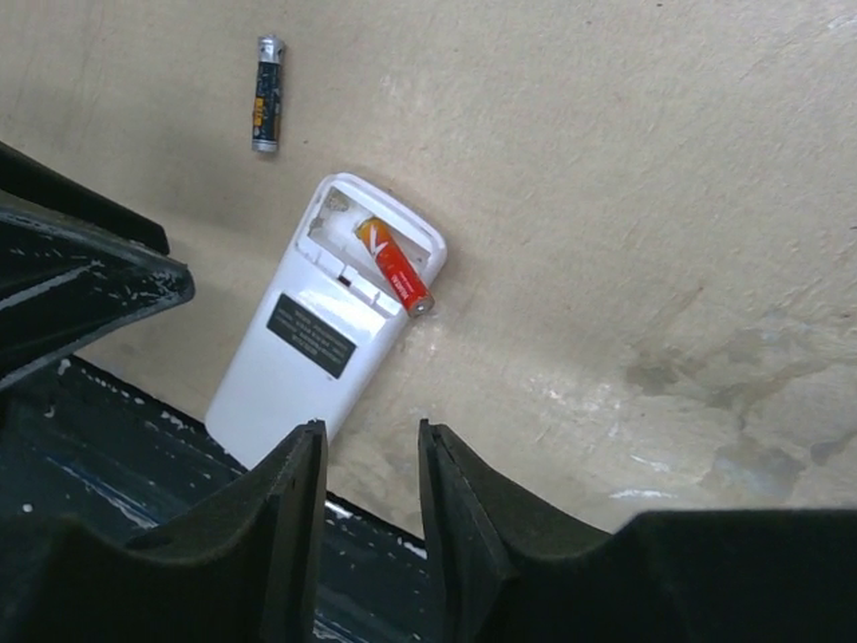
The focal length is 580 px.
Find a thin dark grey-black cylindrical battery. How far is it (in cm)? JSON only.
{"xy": [268, 79], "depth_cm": 21.9}
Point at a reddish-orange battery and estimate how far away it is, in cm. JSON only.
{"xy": [375, 235], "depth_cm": 20.7}
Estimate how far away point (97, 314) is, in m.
0.186
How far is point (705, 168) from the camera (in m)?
0.178
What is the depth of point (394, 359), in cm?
23.4
